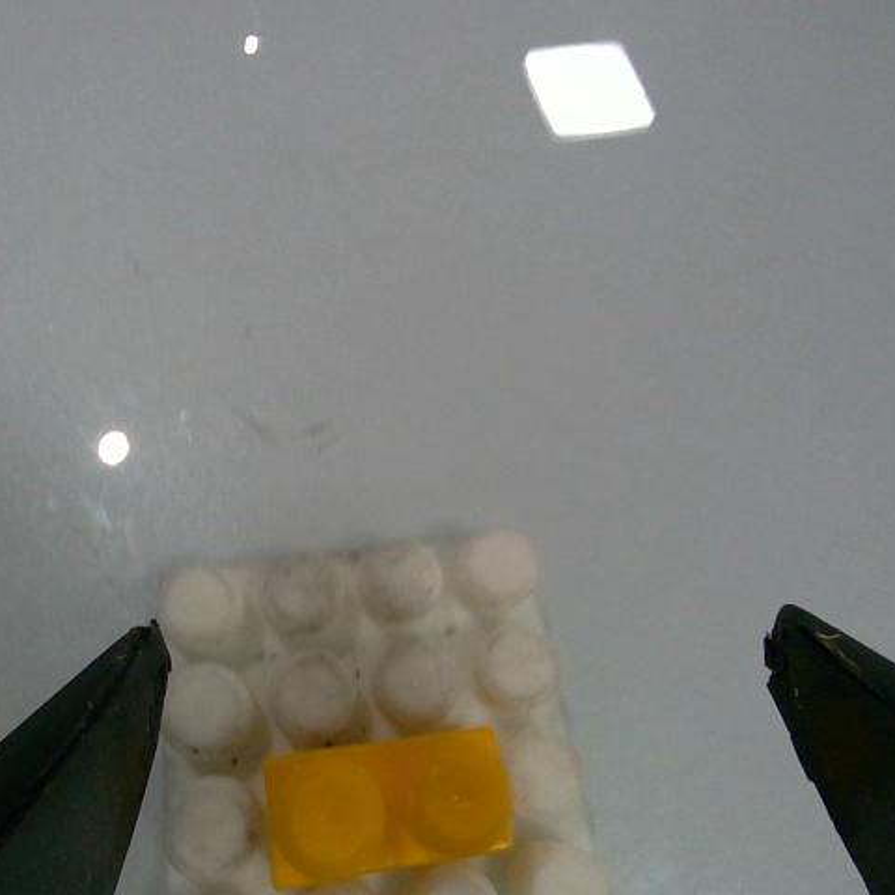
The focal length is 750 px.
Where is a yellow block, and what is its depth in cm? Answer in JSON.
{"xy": [414, 800], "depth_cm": 17.5}
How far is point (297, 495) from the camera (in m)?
0.27
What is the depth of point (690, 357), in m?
0.30
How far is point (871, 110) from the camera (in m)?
0.38
